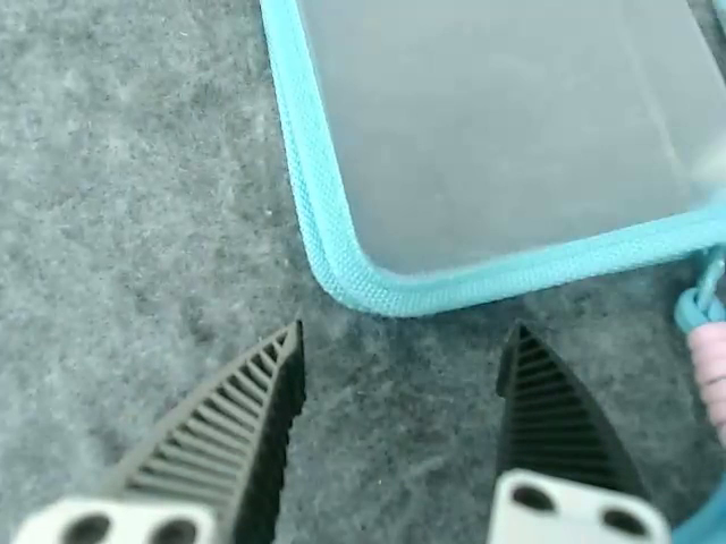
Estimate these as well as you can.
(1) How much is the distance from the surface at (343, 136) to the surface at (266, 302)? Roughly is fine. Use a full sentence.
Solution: The surface at (343, 136) and the surface at (266, 302) sit about 0.06 m from each other.
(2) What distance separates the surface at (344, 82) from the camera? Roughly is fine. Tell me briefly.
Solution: The scene depth at the surface at (344, 82) is 0.17 m.
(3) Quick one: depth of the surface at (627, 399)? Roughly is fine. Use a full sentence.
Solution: Along the camera's viewing axis, the surface at (627, 399) is 0.15 m out.
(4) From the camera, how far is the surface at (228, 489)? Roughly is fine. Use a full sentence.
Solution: The distance from the camera to the surface at (228, 489) comes out to 0.08 m.
